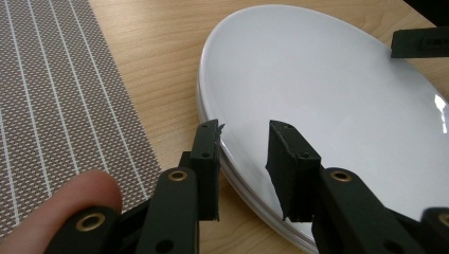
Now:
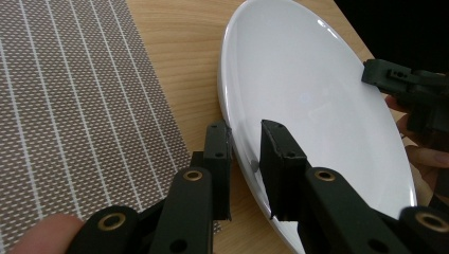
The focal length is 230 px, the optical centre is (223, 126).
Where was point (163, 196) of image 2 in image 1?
hidden
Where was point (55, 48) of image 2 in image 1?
[19, 88]
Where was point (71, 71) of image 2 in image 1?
[33, 108]
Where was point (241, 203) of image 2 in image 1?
[235, 233]
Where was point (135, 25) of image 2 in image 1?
[107, 48]
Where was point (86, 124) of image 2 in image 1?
[44, 162]
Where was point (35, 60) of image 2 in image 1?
out of view
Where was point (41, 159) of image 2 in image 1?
out of view
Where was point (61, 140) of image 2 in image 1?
[15, 183]
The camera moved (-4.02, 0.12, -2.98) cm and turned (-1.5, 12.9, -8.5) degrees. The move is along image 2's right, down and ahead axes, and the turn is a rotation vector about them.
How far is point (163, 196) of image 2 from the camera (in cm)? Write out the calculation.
In image 1: hidden, so can't triangulate
Depth ≈ 12.3 cm
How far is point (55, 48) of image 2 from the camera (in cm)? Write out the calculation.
In image 1: (19, 88)
Lens distortion: small
Without the rotation = (19, 88) rotated by (1.5, -12.9, 8.5) degrees = (-89, 27)
Parallax in x = -89 - 55 = -144 px
Pixels from centre = -89 - 223 = -312 px
Depth = (focal length * move right - pixels from centre * move ahead) / parallax = (230 * (-4.02) - (-312) * (-2.98)) / (-144) = (-924.6 - 929.76) / (-144) = -1854.36 / (-144) = 12.9 cm
